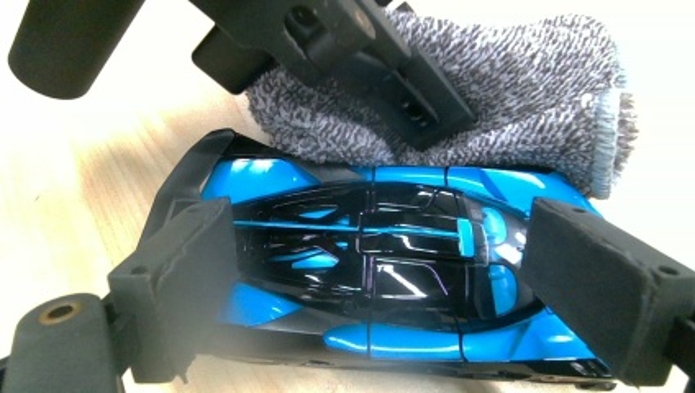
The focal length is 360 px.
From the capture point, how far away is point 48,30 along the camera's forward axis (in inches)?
4.24

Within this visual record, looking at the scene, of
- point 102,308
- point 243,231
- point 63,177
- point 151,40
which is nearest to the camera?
point 102,308

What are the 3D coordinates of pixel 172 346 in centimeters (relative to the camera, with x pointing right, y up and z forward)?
(-3.1, -2.7, 6.3)

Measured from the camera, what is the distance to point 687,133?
0.164m

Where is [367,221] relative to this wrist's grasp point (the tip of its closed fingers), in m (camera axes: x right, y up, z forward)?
(-0.003, -0.001, -0.012)

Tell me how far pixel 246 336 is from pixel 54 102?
0.162m

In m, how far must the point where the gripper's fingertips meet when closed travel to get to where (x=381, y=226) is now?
0.014

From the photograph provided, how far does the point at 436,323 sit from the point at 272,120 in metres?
0.076

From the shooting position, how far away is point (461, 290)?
0.095m

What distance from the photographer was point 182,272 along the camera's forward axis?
0.212ft

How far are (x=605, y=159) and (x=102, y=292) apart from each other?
0.173 metres

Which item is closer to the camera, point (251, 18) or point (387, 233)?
point (251, 18)

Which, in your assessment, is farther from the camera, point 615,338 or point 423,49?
point 423,49

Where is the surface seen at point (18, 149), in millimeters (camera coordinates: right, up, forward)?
(-145, 20, 156)

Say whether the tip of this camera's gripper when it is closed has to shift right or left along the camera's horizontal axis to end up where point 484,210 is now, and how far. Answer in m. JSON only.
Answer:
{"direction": "right", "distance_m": 0.034}

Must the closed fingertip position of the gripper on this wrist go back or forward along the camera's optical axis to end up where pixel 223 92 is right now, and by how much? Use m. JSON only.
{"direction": "forward", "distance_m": 0.063}

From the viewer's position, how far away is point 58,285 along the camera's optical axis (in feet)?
0.410

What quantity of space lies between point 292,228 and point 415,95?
0.055 metres

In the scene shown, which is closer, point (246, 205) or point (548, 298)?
point (548, 298)

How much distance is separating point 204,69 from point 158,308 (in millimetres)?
73

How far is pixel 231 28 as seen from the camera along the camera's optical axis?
70mm

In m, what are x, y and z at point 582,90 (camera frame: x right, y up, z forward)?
(0.077, 0.035, 0.116)

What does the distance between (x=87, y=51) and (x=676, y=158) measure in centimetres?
23.6

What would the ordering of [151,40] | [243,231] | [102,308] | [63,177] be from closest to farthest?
[102,308]
[243,231]
[63,177]
[151,40]

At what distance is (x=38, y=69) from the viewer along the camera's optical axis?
0.115 m

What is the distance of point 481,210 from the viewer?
11.1cm

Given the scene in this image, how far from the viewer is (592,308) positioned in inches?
2.67
